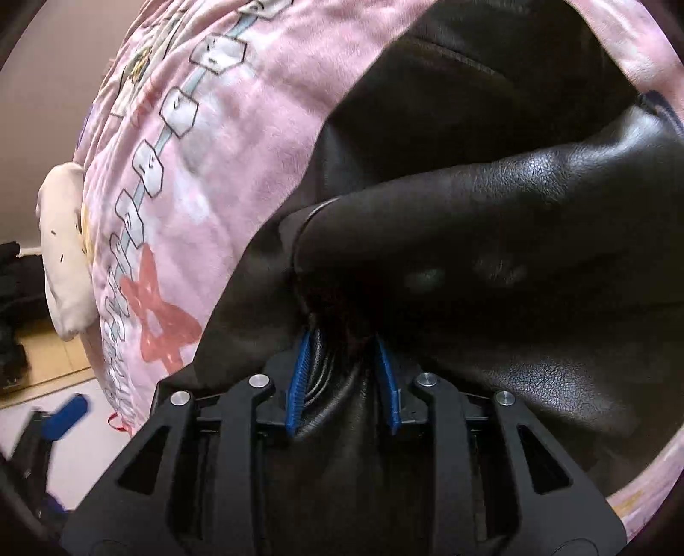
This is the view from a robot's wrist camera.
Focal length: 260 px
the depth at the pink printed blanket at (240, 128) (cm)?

13.4 cm

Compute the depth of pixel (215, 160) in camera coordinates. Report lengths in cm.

14.3 cm

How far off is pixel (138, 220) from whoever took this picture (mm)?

183 mm

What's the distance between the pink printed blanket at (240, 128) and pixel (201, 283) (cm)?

10.5 cm

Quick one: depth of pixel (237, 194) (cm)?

14.2 cm

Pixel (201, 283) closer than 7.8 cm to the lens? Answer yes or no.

No

